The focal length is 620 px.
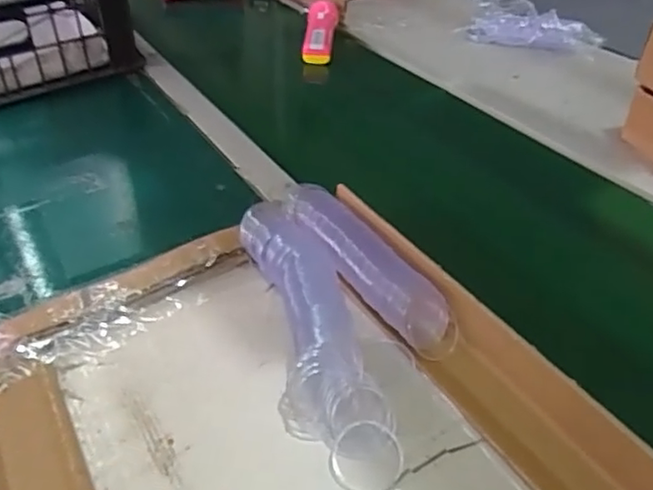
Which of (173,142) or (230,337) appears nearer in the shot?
(230,337)

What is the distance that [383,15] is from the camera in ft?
3.696

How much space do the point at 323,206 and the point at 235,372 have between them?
0.173m

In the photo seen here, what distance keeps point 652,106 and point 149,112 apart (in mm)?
628

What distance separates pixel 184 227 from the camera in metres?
0.613

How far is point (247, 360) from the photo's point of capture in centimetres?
49.2

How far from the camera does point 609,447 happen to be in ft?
1.321

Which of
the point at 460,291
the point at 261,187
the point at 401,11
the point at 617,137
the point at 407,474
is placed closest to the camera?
the point at 407,474

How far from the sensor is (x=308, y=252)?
0.545 m

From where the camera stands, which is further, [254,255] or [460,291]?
[254,255]

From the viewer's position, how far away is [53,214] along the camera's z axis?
0.654 m

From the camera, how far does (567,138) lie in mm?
774

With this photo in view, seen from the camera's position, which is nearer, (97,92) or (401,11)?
(97,92)

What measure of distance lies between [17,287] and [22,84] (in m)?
0.410

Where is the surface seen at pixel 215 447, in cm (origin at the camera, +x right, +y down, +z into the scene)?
(-7.7, 13.7, 44.3)

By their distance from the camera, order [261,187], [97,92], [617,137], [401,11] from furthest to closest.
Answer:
[401,11]
[97,92]
[617,137]
[261,187]

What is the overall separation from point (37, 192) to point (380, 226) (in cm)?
39.4

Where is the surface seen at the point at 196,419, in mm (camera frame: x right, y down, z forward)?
(-93, 123, 459)

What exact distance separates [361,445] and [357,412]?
0.86 inches

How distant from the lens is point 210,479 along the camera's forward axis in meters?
0.426

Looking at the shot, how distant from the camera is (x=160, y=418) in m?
0.459

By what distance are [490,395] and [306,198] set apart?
241 millimetres

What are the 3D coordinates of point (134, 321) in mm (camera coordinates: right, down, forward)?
(-160, 62, 525)
